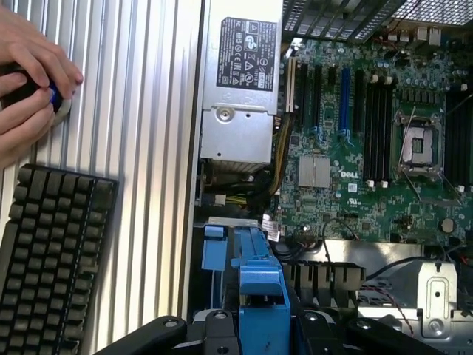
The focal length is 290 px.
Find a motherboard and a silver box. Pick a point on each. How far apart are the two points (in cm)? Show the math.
Motherboard: at (380, 155), depth ≈ 40.8 cm
Silver box: at (244, 37), depth ≈ 25.6 cm
Gap across the image ≈ 21.7 cm
Depth gap = 40.8 - 25.6 = 15.2 cm
Distance = sqrt(gap across the image^2 + depth gap^2) = sqrt(21.7^2 + 15.2^2) = 26.5 cm
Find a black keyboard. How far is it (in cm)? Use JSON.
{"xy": [61, 211], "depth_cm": 36.5}
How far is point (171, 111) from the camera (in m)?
0.417
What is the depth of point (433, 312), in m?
0.327
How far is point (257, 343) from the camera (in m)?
0.103
